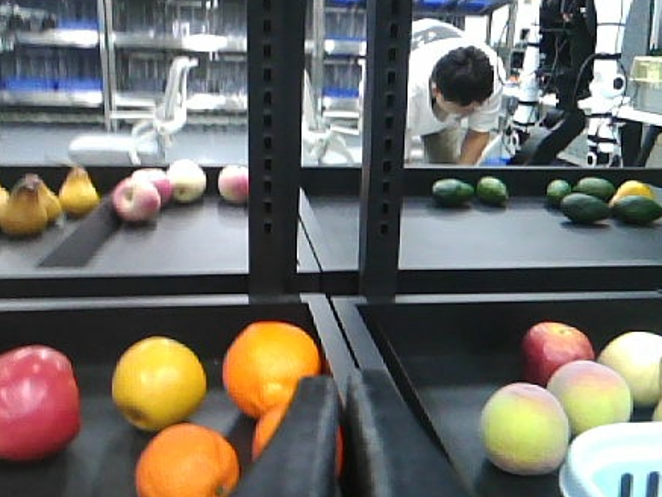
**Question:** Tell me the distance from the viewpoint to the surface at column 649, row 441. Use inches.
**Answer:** 16.5

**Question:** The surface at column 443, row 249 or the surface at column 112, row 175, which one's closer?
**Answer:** surface at column 443, row 249

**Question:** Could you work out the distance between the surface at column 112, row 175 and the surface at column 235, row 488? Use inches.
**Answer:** 60.0

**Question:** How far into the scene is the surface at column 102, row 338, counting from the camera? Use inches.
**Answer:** 32.2

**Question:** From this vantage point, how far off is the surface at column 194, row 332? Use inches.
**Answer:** 32.7

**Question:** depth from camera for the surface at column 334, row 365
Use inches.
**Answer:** 27.2

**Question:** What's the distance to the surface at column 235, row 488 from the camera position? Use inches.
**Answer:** 3.6

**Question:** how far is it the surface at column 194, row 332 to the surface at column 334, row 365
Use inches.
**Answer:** 8.2

